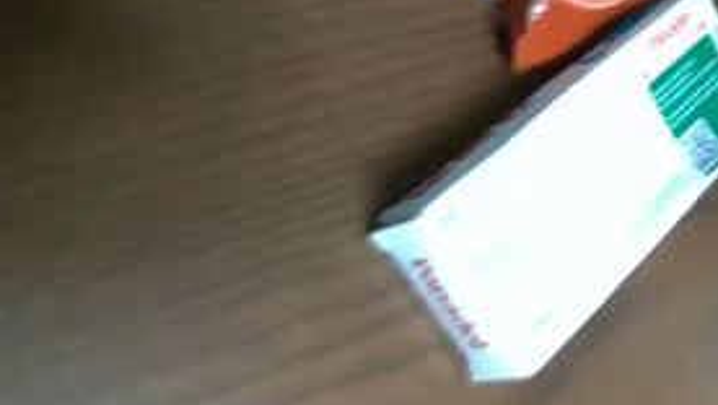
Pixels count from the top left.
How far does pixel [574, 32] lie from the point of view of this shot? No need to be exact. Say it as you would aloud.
twenty-four centimetres

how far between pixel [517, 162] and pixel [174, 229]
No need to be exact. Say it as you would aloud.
eight centimetres

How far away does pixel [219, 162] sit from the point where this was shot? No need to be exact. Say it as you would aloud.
twenty centimetres

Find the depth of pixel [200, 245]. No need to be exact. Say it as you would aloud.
twenty centimetres

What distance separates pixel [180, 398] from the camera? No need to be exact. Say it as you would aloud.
twenty centimetres

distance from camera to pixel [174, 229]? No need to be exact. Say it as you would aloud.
twenty centimetres

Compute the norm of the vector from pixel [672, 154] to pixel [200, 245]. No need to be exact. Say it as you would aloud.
thirteen centimetres

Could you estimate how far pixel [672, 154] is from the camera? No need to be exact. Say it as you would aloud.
twenty-four centimetres

